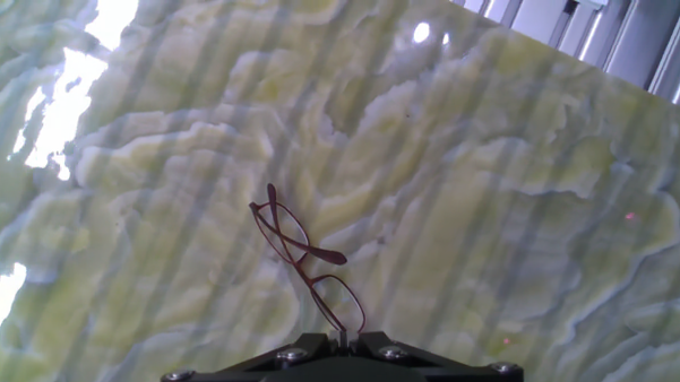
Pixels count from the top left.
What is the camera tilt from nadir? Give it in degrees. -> 1°.
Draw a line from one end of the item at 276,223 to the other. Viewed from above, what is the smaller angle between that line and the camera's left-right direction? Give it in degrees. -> 53°.
